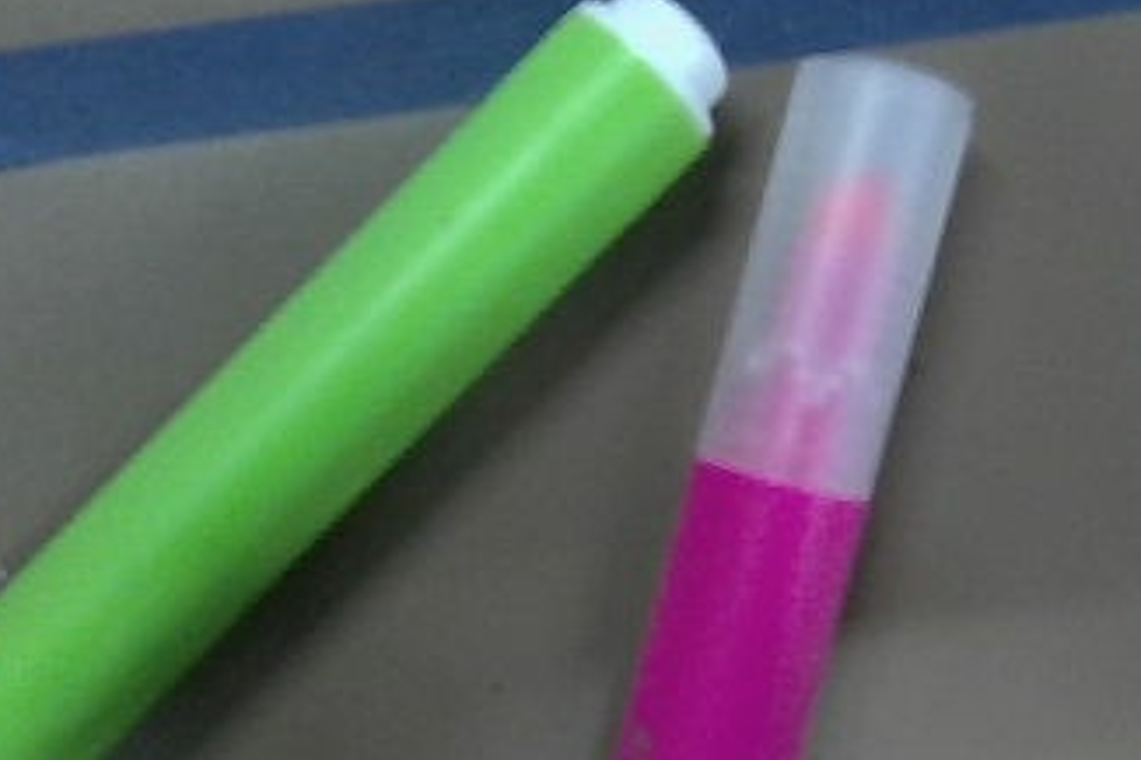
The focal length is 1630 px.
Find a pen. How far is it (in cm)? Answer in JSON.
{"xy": [806, 383], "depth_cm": 13.7}
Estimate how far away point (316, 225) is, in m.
0.144
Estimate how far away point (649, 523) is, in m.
0.146
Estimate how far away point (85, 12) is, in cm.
14.2
